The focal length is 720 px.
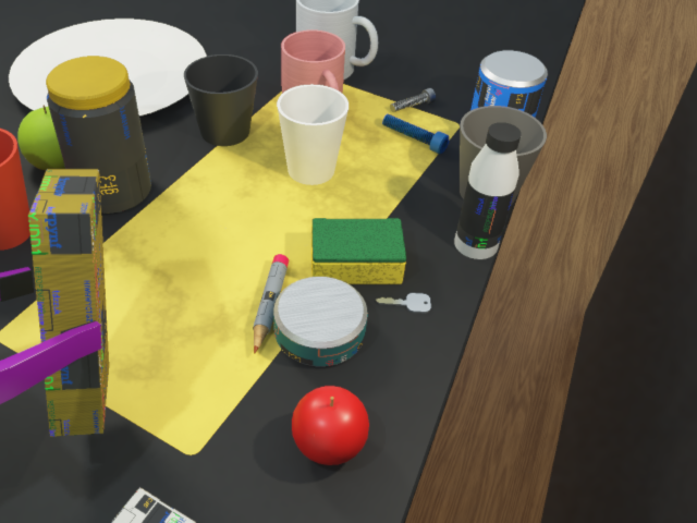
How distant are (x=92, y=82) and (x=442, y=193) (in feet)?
1.29

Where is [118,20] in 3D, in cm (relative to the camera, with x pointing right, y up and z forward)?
(-33.4, 35.0, 103.4)

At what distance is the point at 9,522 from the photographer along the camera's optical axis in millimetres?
534

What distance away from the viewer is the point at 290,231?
2.538 feet

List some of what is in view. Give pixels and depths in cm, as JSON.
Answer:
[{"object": "cup", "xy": [312, 140], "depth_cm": 77.4}, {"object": "marker", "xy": [269, 299], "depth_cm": 68.4}, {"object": "jar", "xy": [100, 128], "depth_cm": 69.4}, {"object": "key", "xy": [411, 303], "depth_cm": 70.8}]

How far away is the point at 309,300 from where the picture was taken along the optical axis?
0.66 metres

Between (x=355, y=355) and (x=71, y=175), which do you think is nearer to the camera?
(x=71, y=175)

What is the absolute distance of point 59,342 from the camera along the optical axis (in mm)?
451

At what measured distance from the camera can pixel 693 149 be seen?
1.21 m

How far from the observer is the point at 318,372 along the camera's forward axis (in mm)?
648

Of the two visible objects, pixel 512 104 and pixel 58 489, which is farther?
pixel 512 104

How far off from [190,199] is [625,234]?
1189mm

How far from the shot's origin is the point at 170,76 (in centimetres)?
96.4

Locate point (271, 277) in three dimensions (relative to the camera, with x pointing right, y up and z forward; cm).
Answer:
(-7.5, -1.5, 70.4)

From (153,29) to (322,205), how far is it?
43.1 centimetres

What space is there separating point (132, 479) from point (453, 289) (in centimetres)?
35.2

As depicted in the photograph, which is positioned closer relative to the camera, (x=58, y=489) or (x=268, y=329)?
(x=58, y=489)

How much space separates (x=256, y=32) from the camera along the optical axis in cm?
106.9
